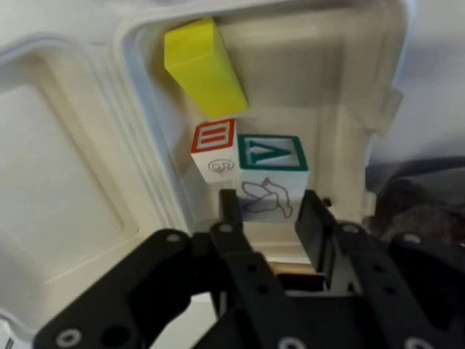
Judging by the image, how wide do you think the yellow block is? No need to be exact. Spell it out.
Answer:
three centimetres
